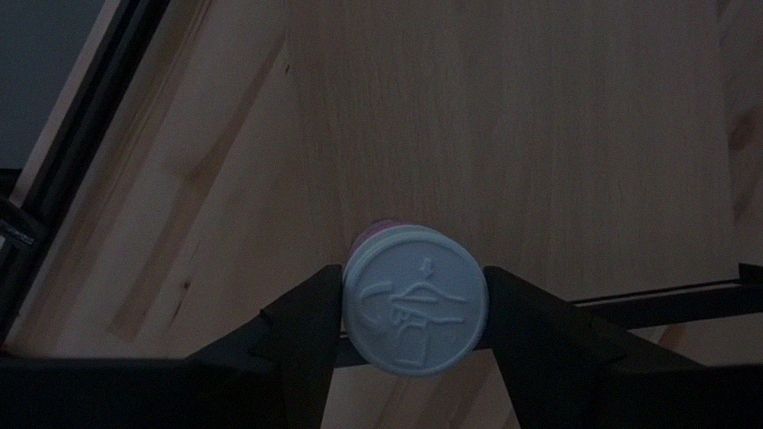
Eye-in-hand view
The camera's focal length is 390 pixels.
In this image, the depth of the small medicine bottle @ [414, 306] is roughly 93 mm.
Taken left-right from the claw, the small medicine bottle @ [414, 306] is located 3 mm left.
